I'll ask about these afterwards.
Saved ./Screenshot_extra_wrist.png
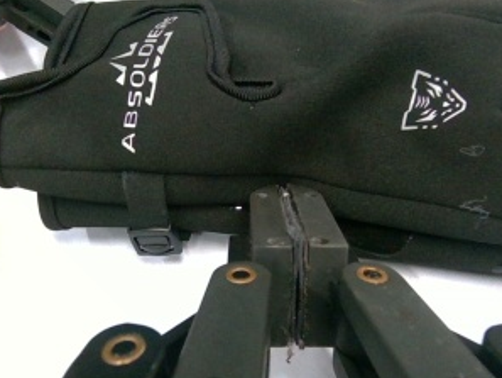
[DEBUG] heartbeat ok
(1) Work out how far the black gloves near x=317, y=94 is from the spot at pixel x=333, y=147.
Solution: approximately 1.8 cm
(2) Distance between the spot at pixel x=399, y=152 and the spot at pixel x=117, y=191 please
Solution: approximately 9.1 cm
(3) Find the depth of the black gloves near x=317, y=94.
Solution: approximately 9.7 cm
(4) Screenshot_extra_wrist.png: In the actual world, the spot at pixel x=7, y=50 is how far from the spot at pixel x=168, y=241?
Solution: approximately 16.5 cm
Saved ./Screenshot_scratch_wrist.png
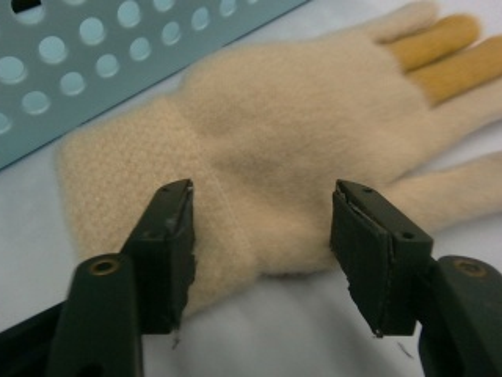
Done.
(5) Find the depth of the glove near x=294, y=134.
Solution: approximately 11.0 cm
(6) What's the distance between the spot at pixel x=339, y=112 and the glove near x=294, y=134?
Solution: approximately 1.8 cm
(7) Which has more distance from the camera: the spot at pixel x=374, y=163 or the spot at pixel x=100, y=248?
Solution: the spot at pixel x=374, y=163
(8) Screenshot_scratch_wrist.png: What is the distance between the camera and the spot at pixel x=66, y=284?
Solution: approximately 11.1 cm
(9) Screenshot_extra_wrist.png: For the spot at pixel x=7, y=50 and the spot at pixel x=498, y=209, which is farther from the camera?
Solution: the spot at pixel x=7, y=50
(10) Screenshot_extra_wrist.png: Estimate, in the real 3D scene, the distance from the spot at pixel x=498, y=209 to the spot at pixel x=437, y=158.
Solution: approximately 3.4 cm
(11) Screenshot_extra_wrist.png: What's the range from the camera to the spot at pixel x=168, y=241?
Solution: approximately 13.1 cm
